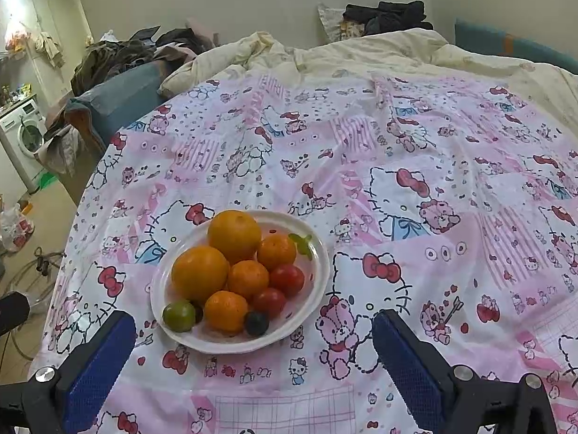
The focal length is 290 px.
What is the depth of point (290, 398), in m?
0.212
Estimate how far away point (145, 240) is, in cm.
38.2
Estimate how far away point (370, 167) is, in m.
0.402
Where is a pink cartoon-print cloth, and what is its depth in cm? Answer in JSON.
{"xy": [456, 211], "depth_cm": 29.3}
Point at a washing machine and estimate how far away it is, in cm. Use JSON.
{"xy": [20, 130], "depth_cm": 188.6}
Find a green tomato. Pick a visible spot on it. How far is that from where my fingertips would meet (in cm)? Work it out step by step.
Where the fingertips would meet: pixel (255, 310), depth: about 12.9 cm
Green tomato: pixel (180, 319), depth: about 26.3 cm
Forward = object depth - fingertip depth = 26.3 - 12.9 = 13.4 cm
Right of the fingertips: about -7.1 cm
Down from the fingertips: about 4.9 cm
Distance = sqrt(forward^2 + right^2 + down^2) = sqrt(13.4^2 + (-7.1)^2 + 4.9^2) = 15.9 cm
